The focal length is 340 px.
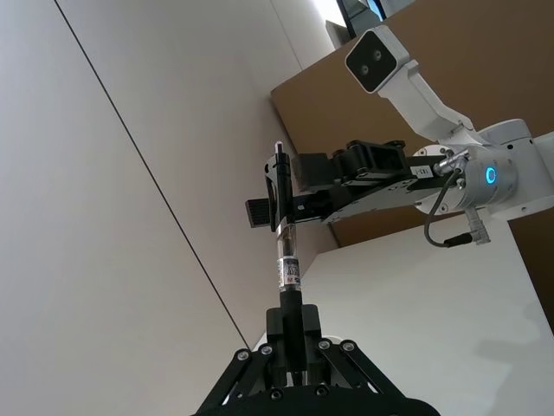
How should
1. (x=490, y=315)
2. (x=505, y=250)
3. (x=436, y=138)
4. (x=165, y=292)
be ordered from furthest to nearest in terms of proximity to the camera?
(x=505, y=250) > (x=165, y=292) > (x=490, y=315) > (x=436, y=138)

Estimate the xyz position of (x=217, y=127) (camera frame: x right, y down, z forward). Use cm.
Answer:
(-14.9, -18.4, 83.9)

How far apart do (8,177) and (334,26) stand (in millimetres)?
2059

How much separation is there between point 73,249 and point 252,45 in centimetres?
92.3

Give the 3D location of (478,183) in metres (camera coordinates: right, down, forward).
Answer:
(0.150, -0.015, 0.255)

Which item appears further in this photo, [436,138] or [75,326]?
[75,326]

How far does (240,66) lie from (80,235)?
0.73 metres

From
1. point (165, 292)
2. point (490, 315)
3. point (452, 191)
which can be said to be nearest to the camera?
point (452, 191)

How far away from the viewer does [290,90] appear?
1.06m

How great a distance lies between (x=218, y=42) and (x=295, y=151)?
1.333ft

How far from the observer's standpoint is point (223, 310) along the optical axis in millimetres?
662

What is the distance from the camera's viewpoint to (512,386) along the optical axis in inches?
14.51

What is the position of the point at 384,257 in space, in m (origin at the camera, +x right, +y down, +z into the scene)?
(0.264, 0.136, 0.846)

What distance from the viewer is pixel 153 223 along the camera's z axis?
0.59 metres

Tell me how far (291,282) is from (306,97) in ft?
3.10

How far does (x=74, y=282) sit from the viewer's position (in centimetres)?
45.4

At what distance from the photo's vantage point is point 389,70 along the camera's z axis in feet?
0.98

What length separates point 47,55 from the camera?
0.53 m

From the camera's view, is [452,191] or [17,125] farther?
[17,125]

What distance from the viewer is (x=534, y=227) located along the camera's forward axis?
0.86m

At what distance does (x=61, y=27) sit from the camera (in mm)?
568

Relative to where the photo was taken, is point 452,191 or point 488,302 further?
point 488,302

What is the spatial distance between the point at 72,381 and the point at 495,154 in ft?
1.71
